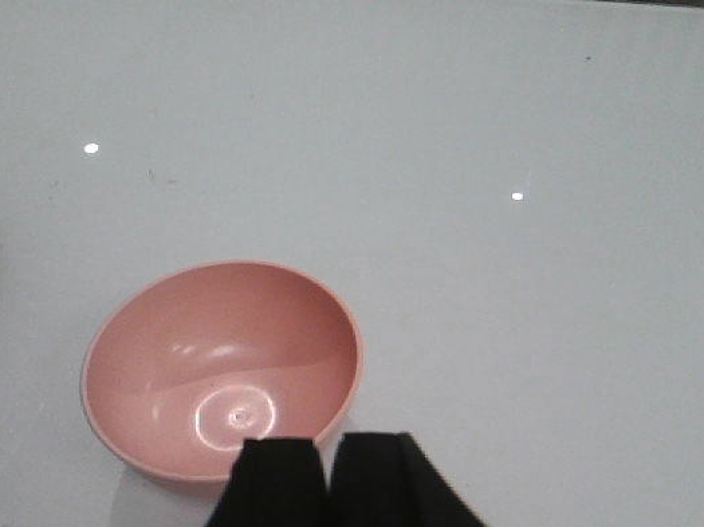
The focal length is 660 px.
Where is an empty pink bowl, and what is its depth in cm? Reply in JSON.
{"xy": [224, 369], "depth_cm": 36.8}
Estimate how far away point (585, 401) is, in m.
0.36
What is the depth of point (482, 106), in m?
0.58
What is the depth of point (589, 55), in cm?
62.9
